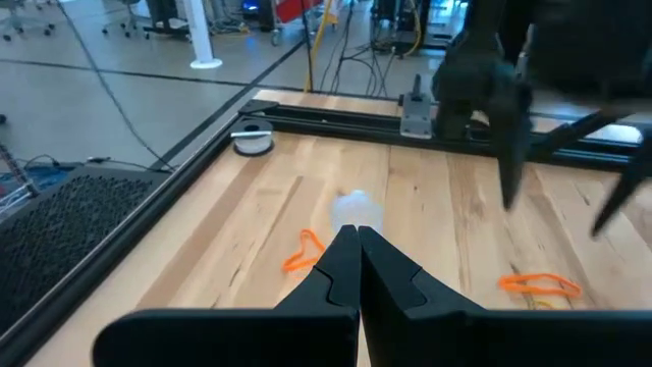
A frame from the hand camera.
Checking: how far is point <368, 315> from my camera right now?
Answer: 0.08 meters
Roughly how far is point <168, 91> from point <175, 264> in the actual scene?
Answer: 2.83 meters
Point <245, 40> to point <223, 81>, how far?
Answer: 1.44 meters
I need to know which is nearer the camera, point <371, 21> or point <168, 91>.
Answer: point <168, 91>
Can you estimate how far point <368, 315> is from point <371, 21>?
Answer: 3.98 meters
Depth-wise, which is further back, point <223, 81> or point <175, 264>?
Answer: point <223, 81>
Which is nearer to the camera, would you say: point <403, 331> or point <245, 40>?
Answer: point <403, 331>
